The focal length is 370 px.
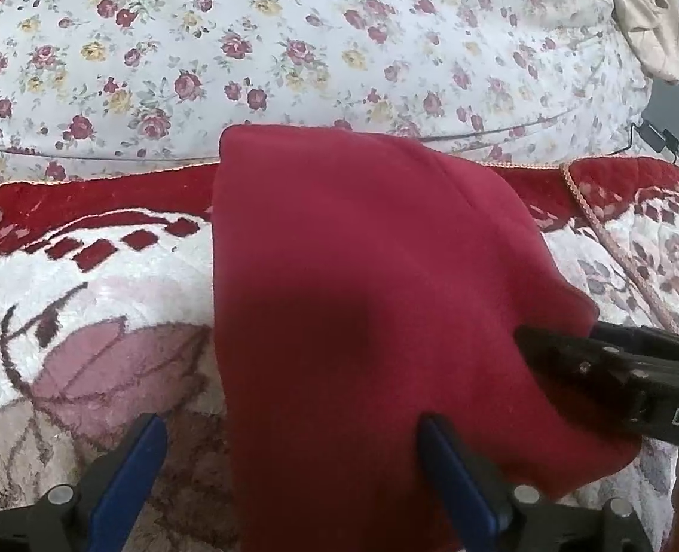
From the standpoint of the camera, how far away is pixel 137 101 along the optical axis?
0.906 feet

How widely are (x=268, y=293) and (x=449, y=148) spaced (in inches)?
14.24

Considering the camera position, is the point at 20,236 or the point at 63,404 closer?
the point at 63,404

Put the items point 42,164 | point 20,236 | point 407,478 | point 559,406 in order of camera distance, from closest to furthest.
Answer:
point 407,478 < point 559,406 < point 20,236 < point 42,164

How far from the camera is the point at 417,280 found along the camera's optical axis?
0.138 metres

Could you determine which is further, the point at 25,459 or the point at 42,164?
the point at 42,164

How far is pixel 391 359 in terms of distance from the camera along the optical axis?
115 mm

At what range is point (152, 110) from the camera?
287 millimetres

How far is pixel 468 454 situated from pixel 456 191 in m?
0.144

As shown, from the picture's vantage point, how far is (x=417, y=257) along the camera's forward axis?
0.149 m

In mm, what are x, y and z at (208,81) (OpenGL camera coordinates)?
(-115, 187, -296)

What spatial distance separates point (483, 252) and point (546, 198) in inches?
13.64

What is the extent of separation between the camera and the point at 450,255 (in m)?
0.155

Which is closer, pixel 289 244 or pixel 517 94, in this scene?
pixel 289 244

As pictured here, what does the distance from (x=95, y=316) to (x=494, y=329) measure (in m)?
0.192

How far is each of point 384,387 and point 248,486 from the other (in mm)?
50

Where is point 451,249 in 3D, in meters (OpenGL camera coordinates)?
(0.050, 0.013, -0.159)

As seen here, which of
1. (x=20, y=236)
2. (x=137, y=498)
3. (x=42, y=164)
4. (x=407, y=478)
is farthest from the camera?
(x=42, y=164)

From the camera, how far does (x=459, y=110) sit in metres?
0.394

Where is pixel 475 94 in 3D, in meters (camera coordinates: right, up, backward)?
(0.172, 0.226, -0.394)

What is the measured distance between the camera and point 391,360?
0.377ft

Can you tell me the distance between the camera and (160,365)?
15.1 centimetres

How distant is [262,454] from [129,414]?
0.077 m
